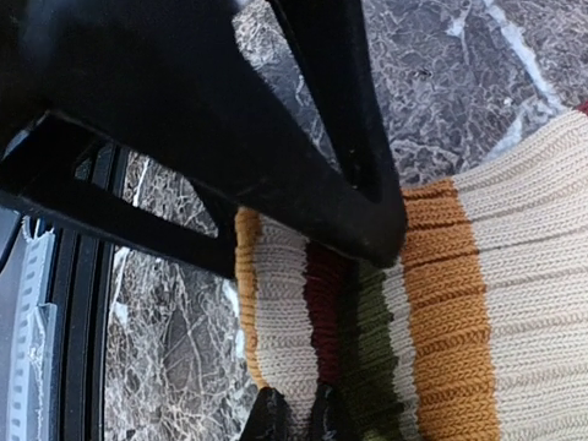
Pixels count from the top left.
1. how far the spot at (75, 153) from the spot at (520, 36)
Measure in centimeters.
12.5 centimeters
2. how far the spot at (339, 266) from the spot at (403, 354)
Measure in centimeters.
2.7 centimeters
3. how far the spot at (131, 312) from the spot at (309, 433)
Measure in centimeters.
11.1 centimeters
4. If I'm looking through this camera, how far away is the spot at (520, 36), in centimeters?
10.3 centimeters
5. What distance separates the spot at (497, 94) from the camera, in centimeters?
10.2 centimeters
